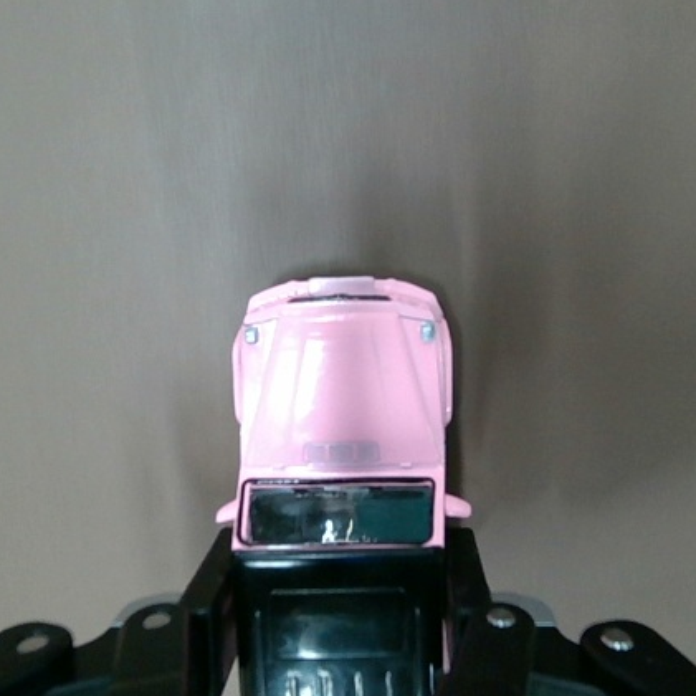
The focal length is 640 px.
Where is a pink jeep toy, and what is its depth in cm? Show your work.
Pixel: (341, 359)
Edges: (339, 278), (344, 544)
Apparent size = √((344 - 339)² + (544 - 278)²) = 266 px
Physical size ≈ 5.7 cm
Depth = focal length · physical size / apparent size = 640 · 5.7 / 266 = 13.7 cm
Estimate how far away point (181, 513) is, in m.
0.169
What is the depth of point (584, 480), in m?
0.165
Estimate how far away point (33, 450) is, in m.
0.165
